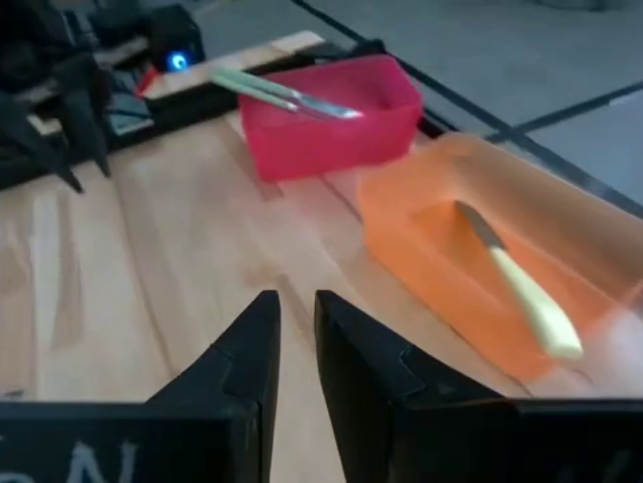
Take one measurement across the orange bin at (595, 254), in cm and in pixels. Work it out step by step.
Actual size ≈ 18.6 cm
Opposite edges: (417, 153), (604, 320)
Apparent size = √((604 - 417)² + (320 - 153)²) = 251 px
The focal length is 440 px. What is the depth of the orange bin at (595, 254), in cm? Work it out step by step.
Distance from the camera = focal length × actual size / apparent size = 440 × 18.6 / 251 = 32.6 cm
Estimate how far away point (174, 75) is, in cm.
69.8
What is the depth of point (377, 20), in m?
2.893
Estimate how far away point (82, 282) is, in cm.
41.6
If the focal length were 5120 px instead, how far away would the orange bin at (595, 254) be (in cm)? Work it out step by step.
Distance from the camera = focal length × actual size / apparent size = 5120 × 18.6 / 251 = 379.4 cm
